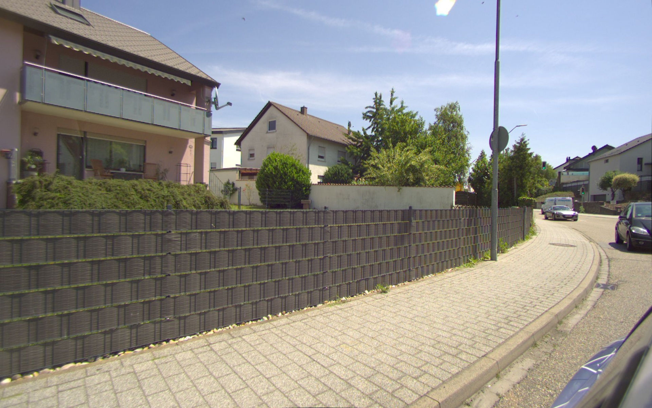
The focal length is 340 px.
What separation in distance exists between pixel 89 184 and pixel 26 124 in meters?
3.76

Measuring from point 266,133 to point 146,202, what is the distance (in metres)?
23.4

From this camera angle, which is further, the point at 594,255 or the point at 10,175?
the point at 10,175

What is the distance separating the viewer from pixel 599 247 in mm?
10789

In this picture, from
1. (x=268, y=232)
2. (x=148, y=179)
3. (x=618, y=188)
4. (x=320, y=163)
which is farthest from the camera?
(x=618, y=188)

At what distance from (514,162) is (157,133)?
808 inches

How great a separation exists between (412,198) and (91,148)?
1565cm

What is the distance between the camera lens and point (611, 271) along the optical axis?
7.55 meters

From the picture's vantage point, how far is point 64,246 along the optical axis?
275 centimetres

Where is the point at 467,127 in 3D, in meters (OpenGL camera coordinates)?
(14.95, 7.12, -34.50)

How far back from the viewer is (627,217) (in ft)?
38.1

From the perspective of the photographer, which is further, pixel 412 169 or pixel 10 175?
pixel 412 169

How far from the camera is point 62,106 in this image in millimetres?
11880

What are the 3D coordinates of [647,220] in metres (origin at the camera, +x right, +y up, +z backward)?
(10.57, -0.65, -10.94)

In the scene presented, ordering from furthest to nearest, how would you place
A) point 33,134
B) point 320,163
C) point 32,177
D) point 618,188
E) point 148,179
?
point 618,188
point 320,163
point 148,179
point 33,134
point 32,177

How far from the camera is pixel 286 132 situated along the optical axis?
108ft

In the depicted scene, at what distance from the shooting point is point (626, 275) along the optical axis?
7049 mm

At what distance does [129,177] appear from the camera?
1495 cm

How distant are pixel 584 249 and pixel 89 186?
16.2 m

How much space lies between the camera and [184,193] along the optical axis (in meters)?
13.9

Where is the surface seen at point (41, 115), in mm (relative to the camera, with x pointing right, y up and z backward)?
(-10800, 3130, -12980)

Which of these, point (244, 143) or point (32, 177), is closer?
point (32, 177)

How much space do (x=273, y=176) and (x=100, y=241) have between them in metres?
19.3
